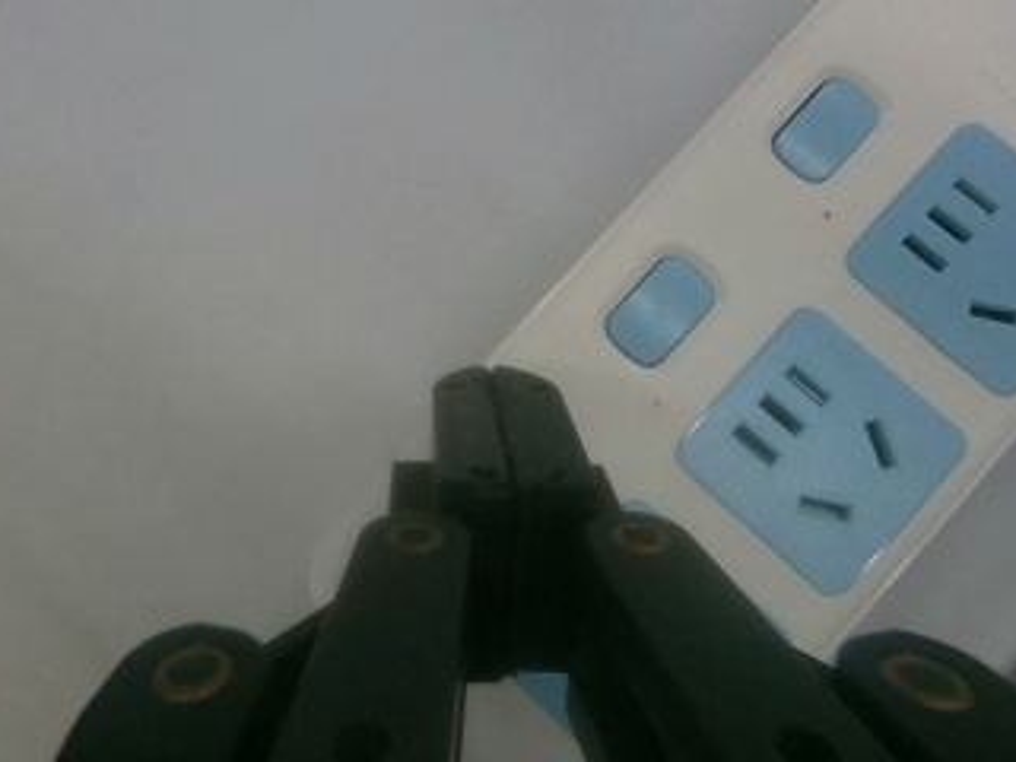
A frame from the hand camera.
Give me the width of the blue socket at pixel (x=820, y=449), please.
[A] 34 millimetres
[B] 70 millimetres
[A]
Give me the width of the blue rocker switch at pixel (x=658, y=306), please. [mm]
11 millimetres
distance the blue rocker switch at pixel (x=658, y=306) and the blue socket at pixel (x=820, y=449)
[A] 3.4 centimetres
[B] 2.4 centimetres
[A]
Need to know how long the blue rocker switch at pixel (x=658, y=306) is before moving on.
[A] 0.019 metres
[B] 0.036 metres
[A]
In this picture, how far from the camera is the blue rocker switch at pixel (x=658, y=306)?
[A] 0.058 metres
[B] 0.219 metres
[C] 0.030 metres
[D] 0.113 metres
[D]
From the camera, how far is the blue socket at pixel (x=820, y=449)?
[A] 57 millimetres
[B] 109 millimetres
[B]
